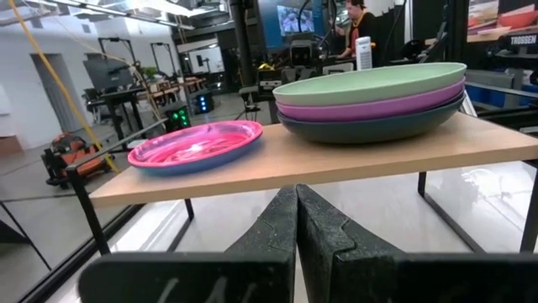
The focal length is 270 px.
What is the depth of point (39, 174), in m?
3.873
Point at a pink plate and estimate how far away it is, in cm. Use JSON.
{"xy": [195, 148], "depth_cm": 35.4}
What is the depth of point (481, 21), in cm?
220.3
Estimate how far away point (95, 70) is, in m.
3.677
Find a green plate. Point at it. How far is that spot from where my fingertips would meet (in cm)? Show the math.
Where the fingertips would meet: at (296, 201), depth: about 11.0 cm
Green plate: at (351, 93), depth: about 23.0 cm
Forward = object depth - fingertip depth = 23.0 - 11.0 = 12.0 cm
Right of the fingertips: about 5.8 cm
Down from the fingertips: about -7.1 cm
Total distance = sqrt(forward^2 + right^2 + down^2) = sqrt(12.0^2 + 5.8^2 + (-7.1)^2) = 15.1 cm
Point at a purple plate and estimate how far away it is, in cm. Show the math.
Location: (412, 104)
Opposite edges: (285, 115), (457, 94)
Size in pixels = sqrt((457 - 285)^2 + (115 - 94)^2) = 173 px
True size: about 15.8 cm
Depth = focal length * true size / size in pixels = 270 * 15.8 / 173 = 24.7 cm
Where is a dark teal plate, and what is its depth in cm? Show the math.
Location: (402, 126)
Opposite edges: (289, 131), (450, 116)
Size in pixels = sqrt((450 - 289)^2 + (131 - 116)^2) = 162 px
True size: about 15.4 cm
Depth = focal length * true size / size in pixels = 270 * 15.4 / 162 = 25.7 cm
